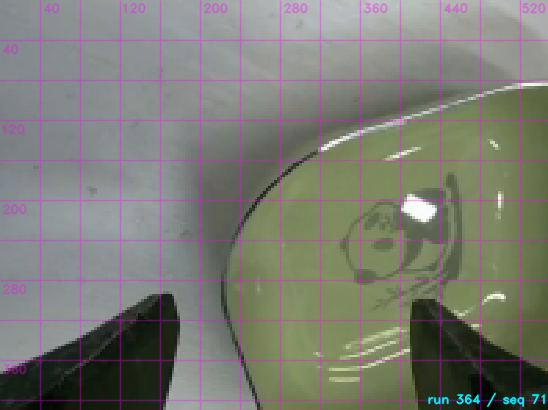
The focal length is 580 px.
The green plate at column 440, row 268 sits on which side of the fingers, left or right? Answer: Right.
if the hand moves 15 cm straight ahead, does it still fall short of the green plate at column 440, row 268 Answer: No.
